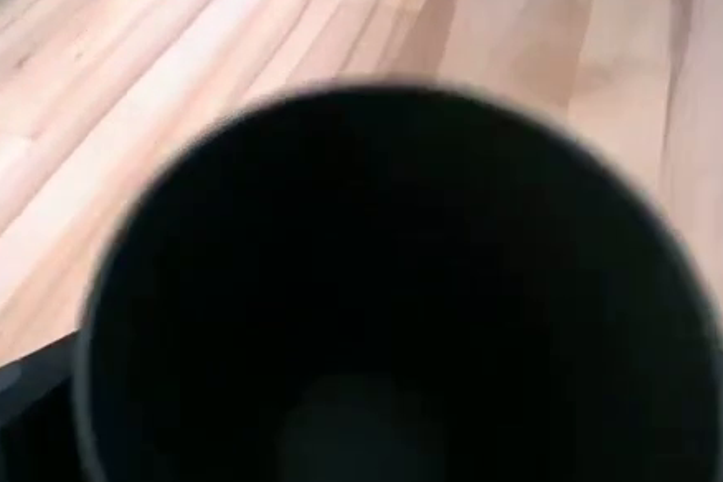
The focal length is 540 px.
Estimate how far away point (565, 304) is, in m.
0.090
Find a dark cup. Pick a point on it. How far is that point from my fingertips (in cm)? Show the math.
Where the fingertips would meet: pixel (365, 322), depth ≈ 11.0 cm
Dark cup: pixel (401, 332), depth ≈ 14.1 cm
Ahead = object depth - fingertip depth = 14.1 - 11.0 = 3.1 cm
Right of the fingertips ≈ 1.2 cm
Down from the fingertips ≈ 0.8 cm
Straight-line distance = √(ahead² + right² + down²) = √(3.1² + 1.2² + 0.8²) = 3.4 cm
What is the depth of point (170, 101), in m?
0.276
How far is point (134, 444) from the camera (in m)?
0.071
